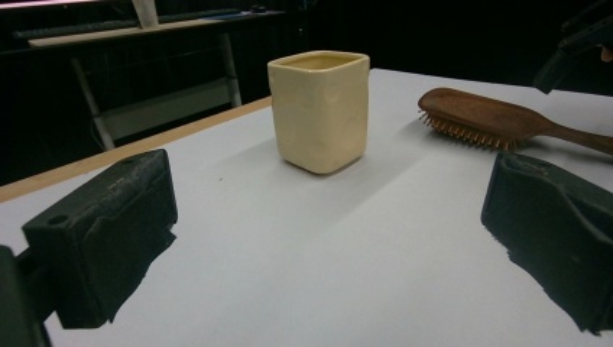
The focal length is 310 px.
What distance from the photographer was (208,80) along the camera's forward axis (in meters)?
1.97

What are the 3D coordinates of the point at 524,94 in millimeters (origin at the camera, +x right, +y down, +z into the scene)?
(349, -124, 494)

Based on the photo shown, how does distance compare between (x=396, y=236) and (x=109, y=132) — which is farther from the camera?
(x=109, y=132)

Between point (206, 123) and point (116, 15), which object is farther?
point (116, 15)

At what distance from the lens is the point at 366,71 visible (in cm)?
30.3

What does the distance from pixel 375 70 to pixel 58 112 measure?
141.9 cm

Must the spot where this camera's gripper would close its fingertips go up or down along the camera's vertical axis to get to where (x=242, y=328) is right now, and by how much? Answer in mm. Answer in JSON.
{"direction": "down", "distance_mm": 85}

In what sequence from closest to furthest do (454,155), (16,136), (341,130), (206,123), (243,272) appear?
(243,272), (341,130), (454,155), (206,123), (16,136)

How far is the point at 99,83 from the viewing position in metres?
1.53

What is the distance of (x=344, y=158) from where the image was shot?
325 mm

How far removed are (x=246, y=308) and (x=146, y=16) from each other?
125.3 centimetres

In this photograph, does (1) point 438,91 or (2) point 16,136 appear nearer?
(1) point 438,91

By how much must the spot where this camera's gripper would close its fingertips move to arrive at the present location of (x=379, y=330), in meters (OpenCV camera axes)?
(0.032, 0.083, 0.066)

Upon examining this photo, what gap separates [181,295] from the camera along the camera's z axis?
0.680 feet

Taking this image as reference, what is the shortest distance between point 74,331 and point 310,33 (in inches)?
57.02

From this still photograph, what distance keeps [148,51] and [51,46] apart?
3.011 feet

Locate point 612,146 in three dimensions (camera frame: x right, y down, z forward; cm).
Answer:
(30.3, -2.6, 30.7)

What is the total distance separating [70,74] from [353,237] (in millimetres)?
1586

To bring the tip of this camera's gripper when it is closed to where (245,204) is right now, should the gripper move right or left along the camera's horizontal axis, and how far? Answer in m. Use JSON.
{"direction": "left", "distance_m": 0.067}

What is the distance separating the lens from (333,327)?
0.595ft

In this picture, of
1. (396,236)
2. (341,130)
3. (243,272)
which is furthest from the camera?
(341,130)

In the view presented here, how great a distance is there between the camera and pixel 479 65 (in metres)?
0.71

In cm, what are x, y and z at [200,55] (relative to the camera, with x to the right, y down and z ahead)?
(-63.6, -71.2, 189.4)

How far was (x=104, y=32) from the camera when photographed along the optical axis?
3.679 feet

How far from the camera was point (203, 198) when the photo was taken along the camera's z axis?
0.31 metres

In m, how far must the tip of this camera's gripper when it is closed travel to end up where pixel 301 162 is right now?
0.22

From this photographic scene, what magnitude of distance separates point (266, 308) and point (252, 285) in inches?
0.86
